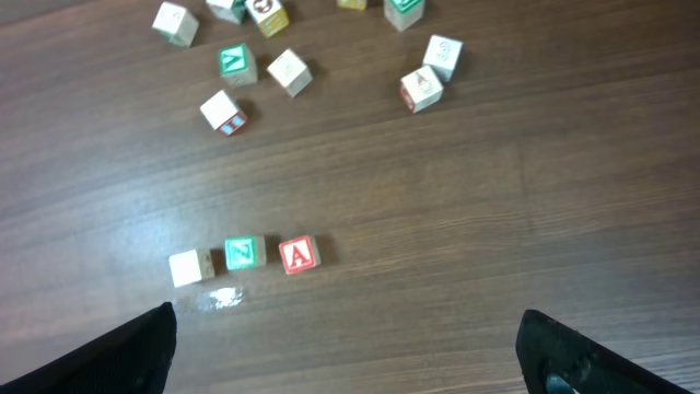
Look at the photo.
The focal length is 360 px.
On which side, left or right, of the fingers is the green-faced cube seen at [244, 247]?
left
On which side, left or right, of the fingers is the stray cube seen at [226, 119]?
left
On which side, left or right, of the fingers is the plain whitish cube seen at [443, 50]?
right
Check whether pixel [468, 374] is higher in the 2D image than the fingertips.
no
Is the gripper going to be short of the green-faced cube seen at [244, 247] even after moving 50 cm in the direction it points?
no
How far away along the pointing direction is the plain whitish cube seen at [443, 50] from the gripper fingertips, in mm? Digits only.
299
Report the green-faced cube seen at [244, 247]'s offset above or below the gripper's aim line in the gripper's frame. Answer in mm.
down: 116
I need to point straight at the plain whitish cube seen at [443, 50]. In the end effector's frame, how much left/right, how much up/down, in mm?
right: 92 and up: 57
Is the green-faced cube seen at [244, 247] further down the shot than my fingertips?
no
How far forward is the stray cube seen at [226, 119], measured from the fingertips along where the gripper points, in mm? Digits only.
286
